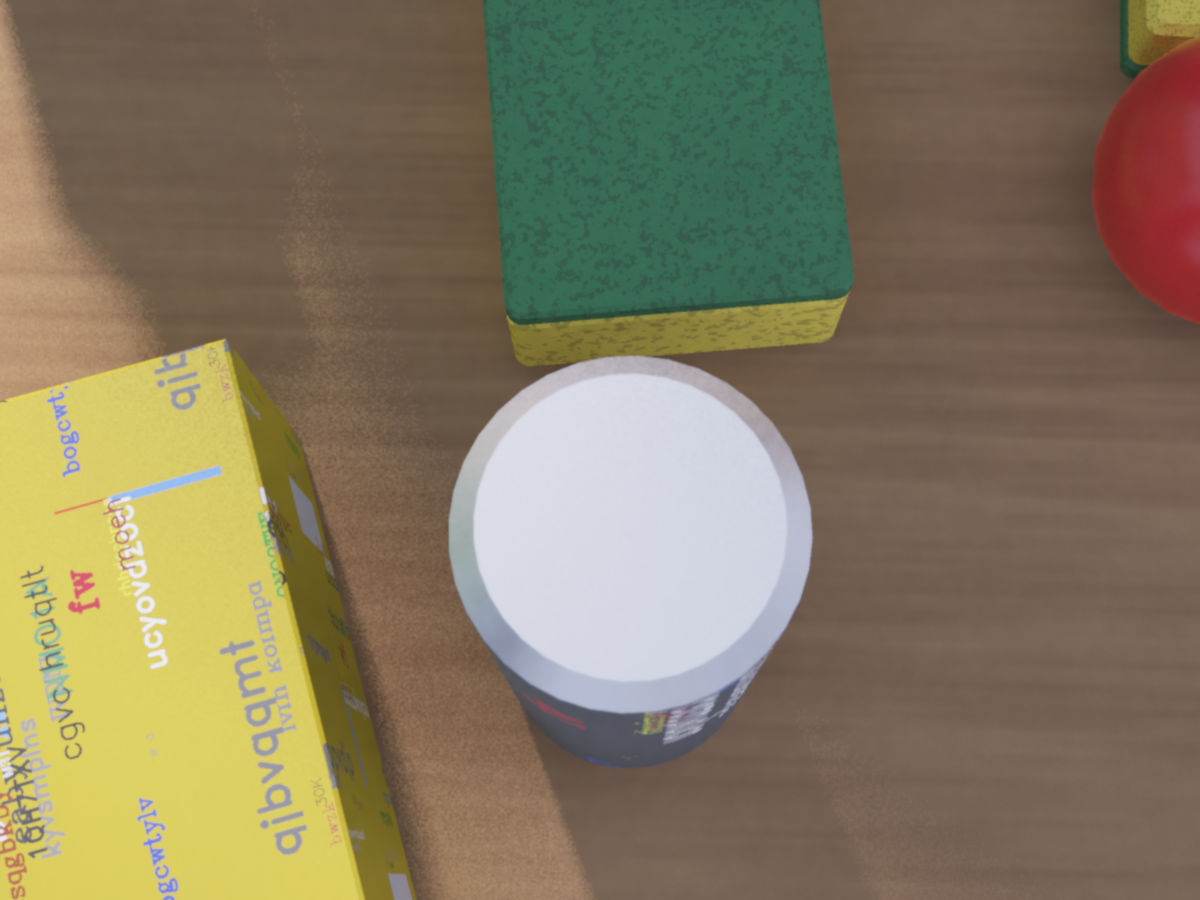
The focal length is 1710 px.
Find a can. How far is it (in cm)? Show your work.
Location: (630, 553)
Edges: (485, 643), (793, 458)
Size in pixels = √((793 − 485)² + (643 − 458)²) = 359 px
Actual size ≈ 5.2 cm
Depth = focal length × actual size ÷ size in pixels = 1710 × 5.2 ÷ 359 = 24.8 cm
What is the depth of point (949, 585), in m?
0.378
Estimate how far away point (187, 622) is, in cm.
30.4
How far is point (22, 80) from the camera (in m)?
0.411
